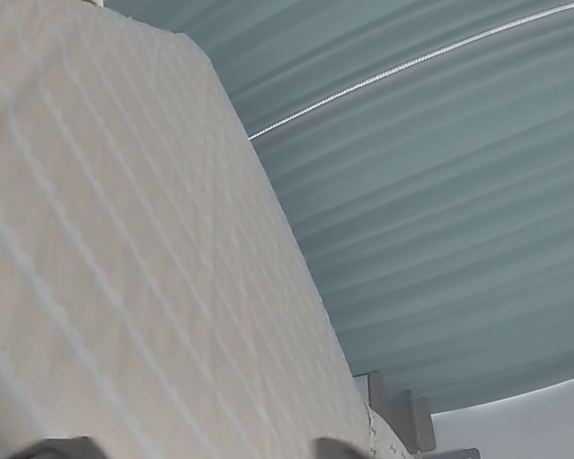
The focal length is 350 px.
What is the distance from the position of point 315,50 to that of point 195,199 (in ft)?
3.262

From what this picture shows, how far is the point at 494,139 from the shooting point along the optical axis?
1.348m

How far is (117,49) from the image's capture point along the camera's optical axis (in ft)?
1.880

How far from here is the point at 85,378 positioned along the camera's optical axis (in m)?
0.279

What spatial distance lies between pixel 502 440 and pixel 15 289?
203.5cm

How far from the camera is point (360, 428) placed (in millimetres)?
1226

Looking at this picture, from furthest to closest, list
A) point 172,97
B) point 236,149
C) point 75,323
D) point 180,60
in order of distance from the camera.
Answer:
point 236,149, point 180,60, point 172,97, point 75,323

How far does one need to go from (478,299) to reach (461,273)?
0.555ft

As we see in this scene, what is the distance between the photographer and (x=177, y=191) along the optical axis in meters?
0.584

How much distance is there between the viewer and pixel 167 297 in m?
0.450

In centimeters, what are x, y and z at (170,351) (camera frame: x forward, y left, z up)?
(41.5, 14.5, -15.5)

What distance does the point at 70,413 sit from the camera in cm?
24.8

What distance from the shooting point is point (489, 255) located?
1499 mm

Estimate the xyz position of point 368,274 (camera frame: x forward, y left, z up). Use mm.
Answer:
(1614, -371, -195)

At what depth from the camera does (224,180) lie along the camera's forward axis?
81.2cm

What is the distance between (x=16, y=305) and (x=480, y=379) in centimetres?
207.6

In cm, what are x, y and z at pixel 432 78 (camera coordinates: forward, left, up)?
(131.2, -56.9, 57.2)

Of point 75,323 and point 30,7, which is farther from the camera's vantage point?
point 30,7

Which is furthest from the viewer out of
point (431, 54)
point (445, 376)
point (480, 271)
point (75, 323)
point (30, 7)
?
point (445, 376)

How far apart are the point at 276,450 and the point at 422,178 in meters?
1.193

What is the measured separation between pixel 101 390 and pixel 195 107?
2.282 ft

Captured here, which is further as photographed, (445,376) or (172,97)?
(445,376)

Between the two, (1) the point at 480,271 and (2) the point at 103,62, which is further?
(1) the point at 480,271
